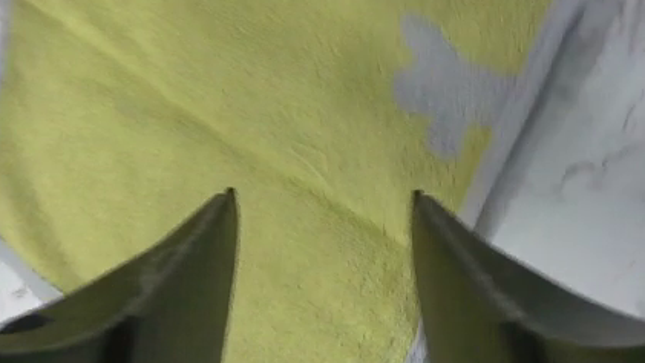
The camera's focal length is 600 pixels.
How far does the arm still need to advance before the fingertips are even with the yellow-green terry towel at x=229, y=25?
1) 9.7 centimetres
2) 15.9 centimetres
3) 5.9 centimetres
1
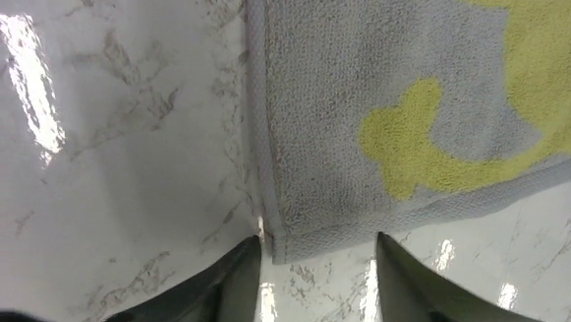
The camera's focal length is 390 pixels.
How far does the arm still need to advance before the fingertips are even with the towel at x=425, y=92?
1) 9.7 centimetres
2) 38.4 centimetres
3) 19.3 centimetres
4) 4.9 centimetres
4
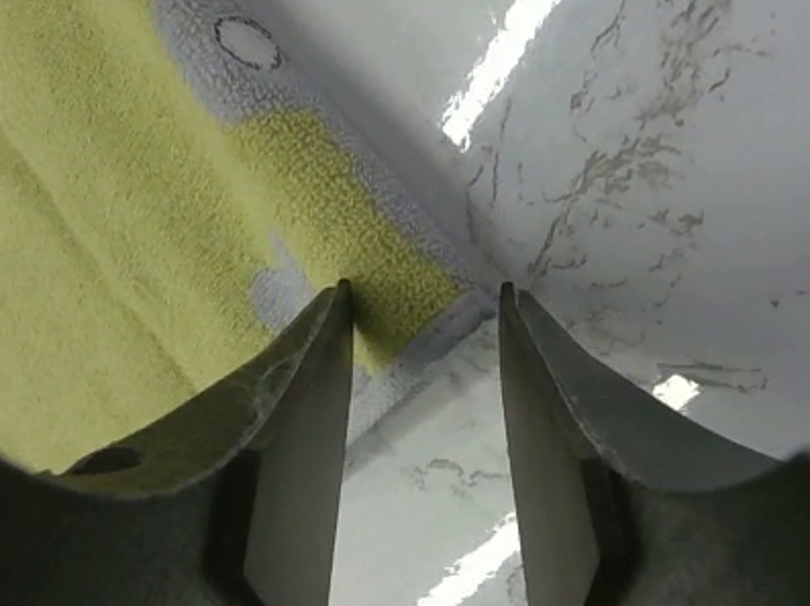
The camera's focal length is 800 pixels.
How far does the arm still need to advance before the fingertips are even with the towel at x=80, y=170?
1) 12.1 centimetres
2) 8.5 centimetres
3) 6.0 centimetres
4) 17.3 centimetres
3
